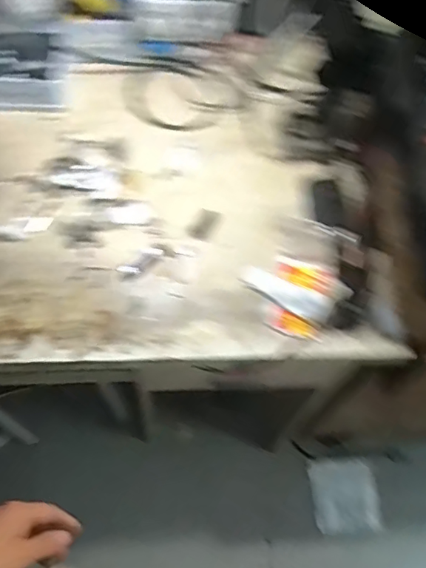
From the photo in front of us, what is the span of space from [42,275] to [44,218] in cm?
8.4

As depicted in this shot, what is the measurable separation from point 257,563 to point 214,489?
0.200 metres

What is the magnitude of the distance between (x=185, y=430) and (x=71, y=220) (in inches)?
31.25

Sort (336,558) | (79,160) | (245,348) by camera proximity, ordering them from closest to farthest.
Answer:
(245,348) < (79,160) < (336,558)

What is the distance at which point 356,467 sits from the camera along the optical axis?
1212 mm

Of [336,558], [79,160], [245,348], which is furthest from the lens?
[336,558]

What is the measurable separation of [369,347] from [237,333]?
6.06 inches

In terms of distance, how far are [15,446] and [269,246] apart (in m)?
0.917

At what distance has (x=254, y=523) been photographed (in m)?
1.195

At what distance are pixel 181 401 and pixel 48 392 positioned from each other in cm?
34.5

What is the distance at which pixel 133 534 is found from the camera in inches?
46.76

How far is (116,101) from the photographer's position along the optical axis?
2.502 ft

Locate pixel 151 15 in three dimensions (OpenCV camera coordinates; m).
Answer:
(-0.086, -0.359, 0.738)

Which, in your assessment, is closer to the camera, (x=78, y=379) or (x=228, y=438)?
(x=78, y=379)

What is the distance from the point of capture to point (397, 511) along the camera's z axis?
1.172m

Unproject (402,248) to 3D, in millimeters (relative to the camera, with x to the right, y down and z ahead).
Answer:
(240, -42, 680)

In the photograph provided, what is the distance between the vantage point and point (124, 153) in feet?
2.428

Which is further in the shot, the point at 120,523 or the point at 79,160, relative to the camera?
the point at 120,523

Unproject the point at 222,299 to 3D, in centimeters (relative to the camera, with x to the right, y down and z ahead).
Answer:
(1.1, 2.1, 62.9)

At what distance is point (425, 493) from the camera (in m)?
1.172

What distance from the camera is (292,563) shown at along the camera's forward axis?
1.142 meters

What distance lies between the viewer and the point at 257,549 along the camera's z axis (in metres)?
1.161

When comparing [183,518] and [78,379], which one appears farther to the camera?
[183,518]
